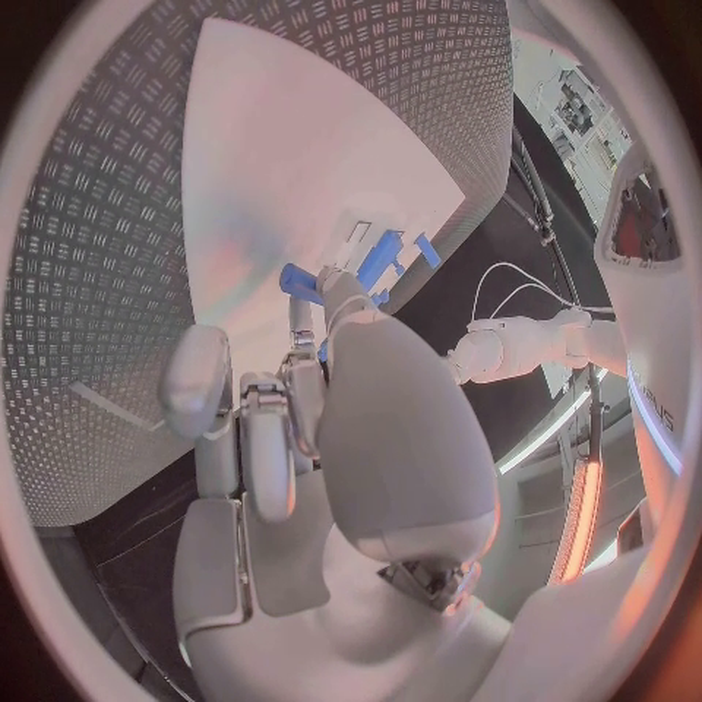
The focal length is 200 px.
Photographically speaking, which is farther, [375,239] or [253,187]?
[375,239]

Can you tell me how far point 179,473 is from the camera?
0.59 m

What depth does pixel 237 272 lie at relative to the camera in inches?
4.39

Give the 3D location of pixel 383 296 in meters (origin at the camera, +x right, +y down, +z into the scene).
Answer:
(0.073, -0.080, 0.355)

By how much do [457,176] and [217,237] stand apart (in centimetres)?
27.1

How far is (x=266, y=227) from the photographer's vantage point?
0.10 metres

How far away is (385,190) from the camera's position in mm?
141

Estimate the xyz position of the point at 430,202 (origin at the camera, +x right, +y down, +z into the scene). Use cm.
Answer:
(10.7, -14.6, 20.5)

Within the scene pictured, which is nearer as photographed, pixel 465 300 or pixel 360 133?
pixel 360 133

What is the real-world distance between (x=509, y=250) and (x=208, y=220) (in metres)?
0.88

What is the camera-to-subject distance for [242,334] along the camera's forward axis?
16.7 cm

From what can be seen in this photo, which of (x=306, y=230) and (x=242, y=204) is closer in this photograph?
(x=242, y=204)

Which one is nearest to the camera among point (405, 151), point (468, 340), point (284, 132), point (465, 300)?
point (284, 132)

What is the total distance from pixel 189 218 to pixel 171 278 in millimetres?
34

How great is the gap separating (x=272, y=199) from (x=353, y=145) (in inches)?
2.09

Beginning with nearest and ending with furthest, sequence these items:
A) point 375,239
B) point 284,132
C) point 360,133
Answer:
point 284,132
point 360,133
point 375,239

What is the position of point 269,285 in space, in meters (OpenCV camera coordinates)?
(-0.058, -0.040, 0.145)

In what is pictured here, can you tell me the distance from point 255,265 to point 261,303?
0.04m

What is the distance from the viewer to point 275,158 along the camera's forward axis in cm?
7.3

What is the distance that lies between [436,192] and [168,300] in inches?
10.65

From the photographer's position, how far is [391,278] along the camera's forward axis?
1.115 ft

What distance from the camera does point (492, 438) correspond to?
912 mm

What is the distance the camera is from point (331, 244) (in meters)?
0.15
